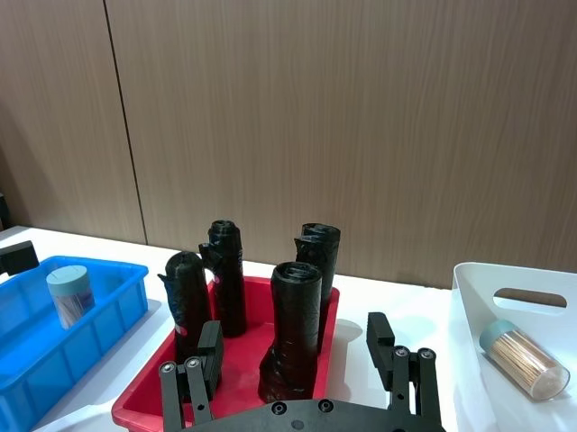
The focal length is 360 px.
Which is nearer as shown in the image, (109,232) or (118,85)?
(118,85)

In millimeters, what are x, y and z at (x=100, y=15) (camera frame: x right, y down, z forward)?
(-322, -348, 608)

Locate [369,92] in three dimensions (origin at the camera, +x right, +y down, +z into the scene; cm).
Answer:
(12.1, -18.3, 52.0)

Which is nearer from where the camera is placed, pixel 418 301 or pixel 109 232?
pixel 418 301

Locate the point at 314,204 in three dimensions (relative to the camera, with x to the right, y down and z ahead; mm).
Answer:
(47, -20, 612)

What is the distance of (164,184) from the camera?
2.284 feet

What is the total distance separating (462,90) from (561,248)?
273 millimetres

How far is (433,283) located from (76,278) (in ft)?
1.790

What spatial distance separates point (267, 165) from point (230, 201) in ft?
0.346

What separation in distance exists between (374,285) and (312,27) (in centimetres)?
42.2

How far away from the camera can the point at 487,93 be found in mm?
472

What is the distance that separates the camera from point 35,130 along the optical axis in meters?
0.744

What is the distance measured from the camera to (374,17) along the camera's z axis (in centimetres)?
48.3

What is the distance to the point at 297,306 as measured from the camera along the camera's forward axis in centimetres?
32.3

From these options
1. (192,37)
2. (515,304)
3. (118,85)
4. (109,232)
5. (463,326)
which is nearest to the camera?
(463,326)

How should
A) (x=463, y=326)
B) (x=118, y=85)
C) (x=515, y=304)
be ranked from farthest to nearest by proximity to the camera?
(x=118, y=85), (x=515, y=304), (x=463, y=326)

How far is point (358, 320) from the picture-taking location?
52.3 centimetres

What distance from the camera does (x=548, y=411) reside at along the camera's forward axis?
375mm

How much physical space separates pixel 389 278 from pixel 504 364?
231 millimetres

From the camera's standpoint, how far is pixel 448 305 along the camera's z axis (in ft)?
1.799

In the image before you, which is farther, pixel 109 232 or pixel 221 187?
pixel 109 232

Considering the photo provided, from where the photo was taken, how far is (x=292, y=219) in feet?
2.085

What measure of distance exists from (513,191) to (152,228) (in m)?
0.655
